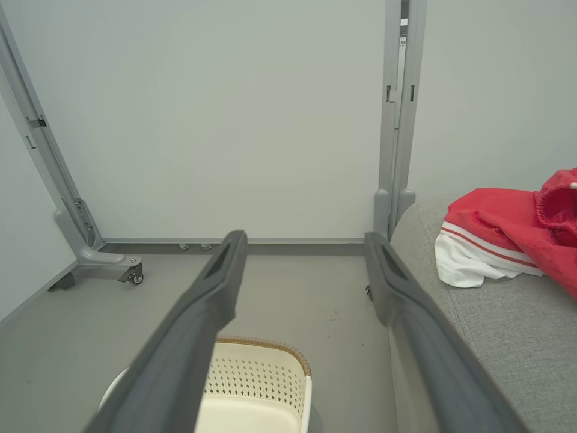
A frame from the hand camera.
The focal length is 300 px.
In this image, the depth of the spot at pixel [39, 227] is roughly 0.80 metres.
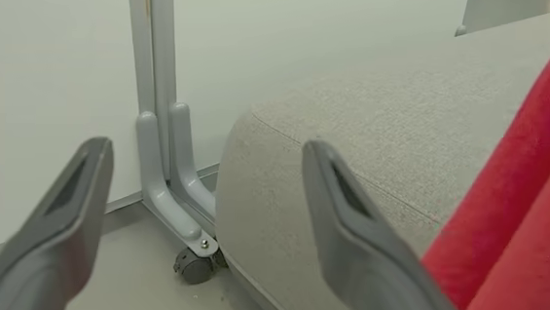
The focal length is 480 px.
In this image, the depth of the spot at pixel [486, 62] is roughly 0.69 metres.
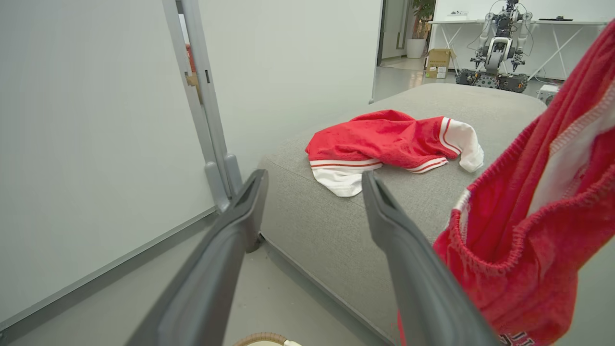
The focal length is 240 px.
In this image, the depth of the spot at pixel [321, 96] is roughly 1.02 metres.
